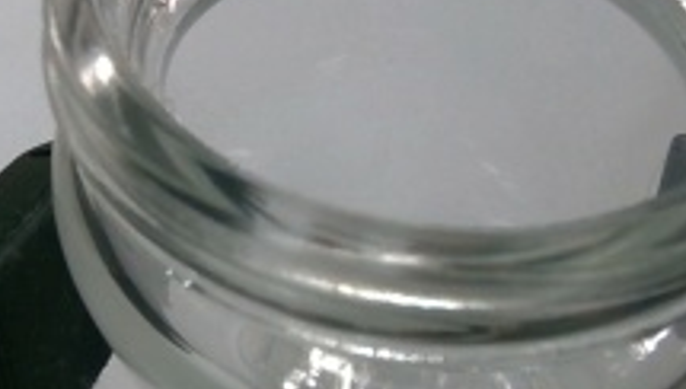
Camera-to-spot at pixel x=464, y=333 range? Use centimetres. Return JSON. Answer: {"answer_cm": 7.4}
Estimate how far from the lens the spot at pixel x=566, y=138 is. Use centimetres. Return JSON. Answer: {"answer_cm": 19.1}
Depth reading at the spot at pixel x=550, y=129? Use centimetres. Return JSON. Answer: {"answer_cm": 19.2}
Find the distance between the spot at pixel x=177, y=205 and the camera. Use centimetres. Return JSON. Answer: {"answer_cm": 8.1}
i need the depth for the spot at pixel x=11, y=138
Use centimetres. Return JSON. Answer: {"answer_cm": 20.7}
